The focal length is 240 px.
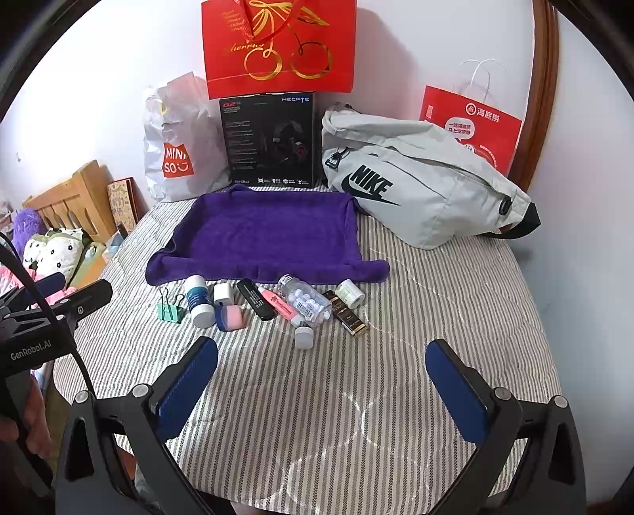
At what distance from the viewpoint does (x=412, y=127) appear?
364 mm

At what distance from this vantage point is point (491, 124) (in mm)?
363

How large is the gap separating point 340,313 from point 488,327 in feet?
0.781

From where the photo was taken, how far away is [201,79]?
405 millimetres

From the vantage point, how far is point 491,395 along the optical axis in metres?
0.061

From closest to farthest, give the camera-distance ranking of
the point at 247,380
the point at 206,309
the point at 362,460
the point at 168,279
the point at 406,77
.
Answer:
1. the point at 362,460
2. the point at 247,380
3. the point at 206,309
4. the point at 168,279
5. the point at 406,77

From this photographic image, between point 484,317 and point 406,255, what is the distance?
17.7 centimetres

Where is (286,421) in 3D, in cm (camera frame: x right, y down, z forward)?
(-4.0, 16.9, 23.1)

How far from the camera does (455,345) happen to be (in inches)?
11.54

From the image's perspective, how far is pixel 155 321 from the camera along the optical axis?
0.311 metres

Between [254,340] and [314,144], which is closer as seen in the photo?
[254,340]

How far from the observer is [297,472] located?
0.627ft

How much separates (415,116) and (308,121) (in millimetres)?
263

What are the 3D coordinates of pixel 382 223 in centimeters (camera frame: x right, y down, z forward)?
(11.7, -9.0, 45.9)

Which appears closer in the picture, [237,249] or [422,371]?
[422,371]

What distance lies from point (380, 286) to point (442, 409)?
0.202 m

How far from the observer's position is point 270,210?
489 millimetres

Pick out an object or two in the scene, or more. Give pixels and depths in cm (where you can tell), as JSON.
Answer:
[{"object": "grey Nike bag", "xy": [419, 182], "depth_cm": 35.8}, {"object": "clear pill bottle", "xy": [307, 300]}, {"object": "pink highlighter", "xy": [279, 303], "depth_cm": 33.1}, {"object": "dark lipstick", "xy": [349, 312], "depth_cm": 32.3}, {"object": "purple towel", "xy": [269, 237], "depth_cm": 43.2}, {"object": "green binder clip", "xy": [170, 311], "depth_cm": 31.0}]
